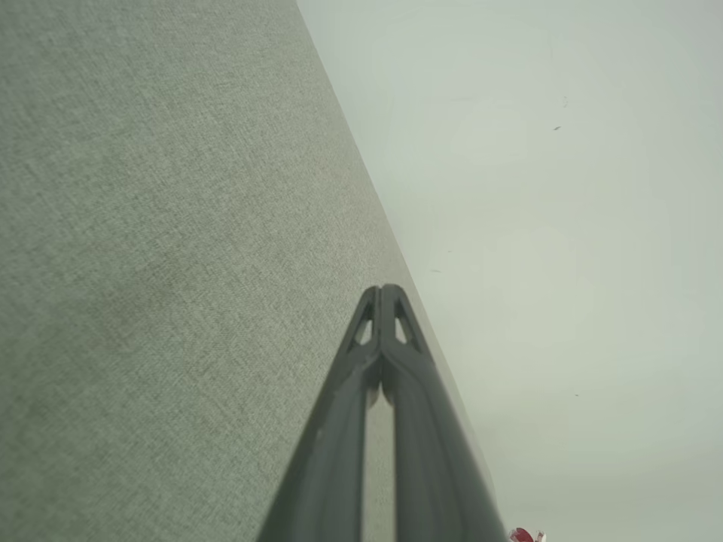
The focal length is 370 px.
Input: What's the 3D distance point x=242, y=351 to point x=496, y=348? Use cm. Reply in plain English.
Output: Looks like 65.5 centimetres.
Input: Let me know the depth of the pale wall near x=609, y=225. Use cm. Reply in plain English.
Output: Maybe 57.9 centimetres.
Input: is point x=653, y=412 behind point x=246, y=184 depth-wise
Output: yes
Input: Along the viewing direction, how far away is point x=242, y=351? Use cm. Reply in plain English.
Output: Its depth is about 18.8 centimetres.
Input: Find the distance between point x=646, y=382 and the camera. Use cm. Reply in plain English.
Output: It's roughly 70.8 centimetres from the lens.
